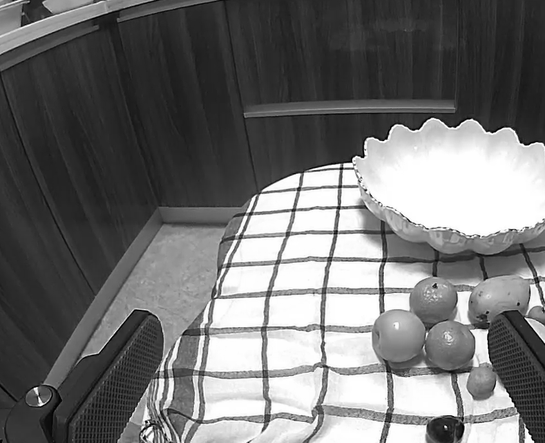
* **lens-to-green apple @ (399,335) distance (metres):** 0.313
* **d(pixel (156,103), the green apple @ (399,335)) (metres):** 1.054
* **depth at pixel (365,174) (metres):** 0.508
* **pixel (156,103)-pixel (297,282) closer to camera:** pixel (297,282)
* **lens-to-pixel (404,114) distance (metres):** 0.992
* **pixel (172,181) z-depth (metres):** 1.313
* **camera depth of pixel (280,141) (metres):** 1.134
